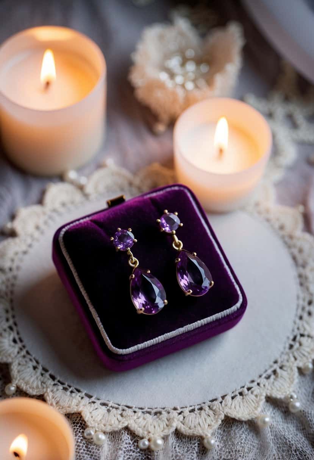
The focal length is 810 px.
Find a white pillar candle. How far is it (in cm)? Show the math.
Position in the image: (218, 160)
Opposite edges: (220, 211), (221, 98)
Apparent span = √((221 - 220)² + (211 - 98)²) = 113 px
Actual span ≈ 4.9 cm
Distance = focal length · actual span / apparent span = 810 · 4.9 / 113 = 35.1 cm
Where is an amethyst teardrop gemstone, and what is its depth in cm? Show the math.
Position in the image: (192, 274)
Opposite edges: (180, 251), (204, 293)
Apparent span = √((204 - 180)² + (293 - 251)²) = 48 px
Actual span ≈ 1.8 cm
Distance = focal length · actual span / apparent span = 810 · 1.8 / 48 = 30.4 cm
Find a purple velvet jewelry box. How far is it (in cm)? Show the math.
Position in the image: (156, 255)
Opposite edges: (57, 231), (233, 325)
Apparent span = √((233 - 57)² + (325 - 231)²) = 200 px
Actual span ≈ 7.8 cm
Distance = focal length · actual span / apparent span = 810 · 7.8 / 200 = 31.6 cm
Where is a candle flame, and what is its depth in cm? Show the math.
Position in the image: (221, 135)
Opposite edges: (220, 154), (222, 116)
Apparent span = √((222 - 220)² + (154 - 116)²) = 38 px
Actual span ≈ 1.6 cm
Distance = focal length · actual span / apparent span = 810 · 1.6 / 38 = 34.1 cm
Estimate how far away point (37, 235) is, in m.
0.347
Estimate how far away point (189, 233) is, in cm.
32.3
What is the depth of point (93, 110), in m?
0.343
